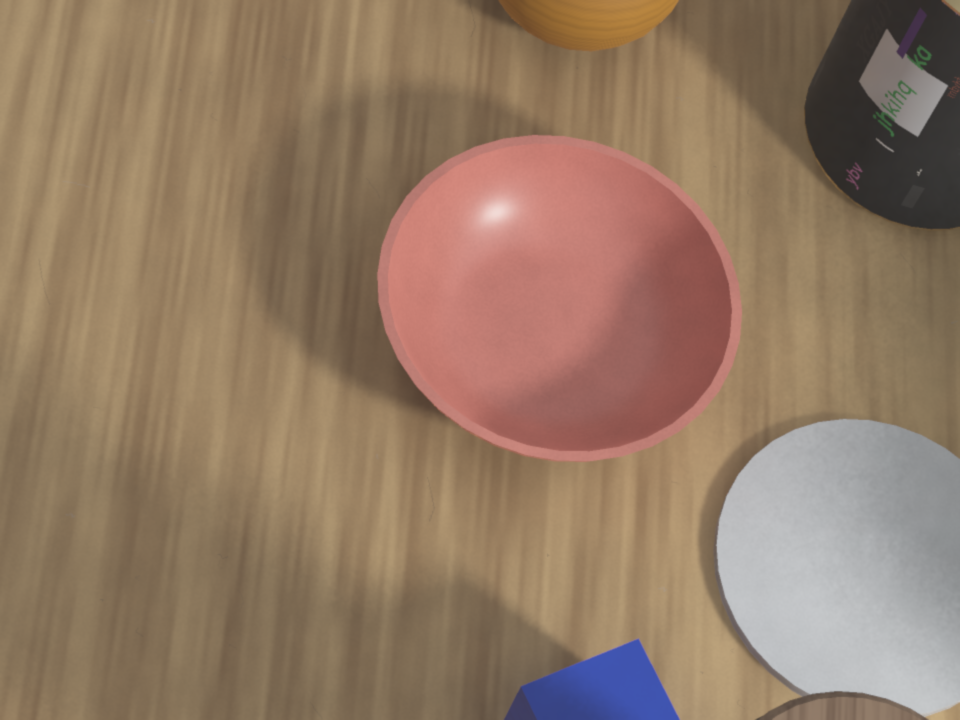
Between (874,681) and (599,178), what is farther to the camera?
(599,178)

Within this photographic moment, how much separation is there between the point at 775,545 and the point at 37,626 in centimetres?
21.0

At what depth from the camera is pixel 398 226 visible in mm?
689

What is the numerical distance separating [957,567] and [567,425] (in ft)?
0.396

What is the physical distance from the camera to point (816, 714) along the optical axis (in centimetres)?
51.1

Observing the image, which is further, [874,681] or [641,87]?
[641,87]

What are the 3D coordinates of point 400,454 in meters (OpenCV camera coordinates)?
(-0.023, 0.027, 0.687)

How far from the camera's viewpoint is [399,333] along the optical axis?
67.9 centimetres

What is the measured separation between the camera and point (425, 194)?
0.697m

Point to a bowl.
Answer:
[559,298]

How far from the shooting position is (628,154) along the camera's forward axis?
713 millimetres

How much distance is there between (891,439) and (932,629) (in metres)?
0.060

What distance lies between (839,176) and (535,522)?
0.503ft

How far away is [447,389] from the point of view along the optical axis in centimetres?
68.6

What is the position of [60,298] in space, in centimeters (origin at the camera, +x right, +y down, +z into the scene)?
(-12.2, -1.8, 69.3)

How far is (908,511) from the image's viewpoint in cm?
70.0

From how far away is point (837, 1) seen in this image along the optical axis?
30.98 inches
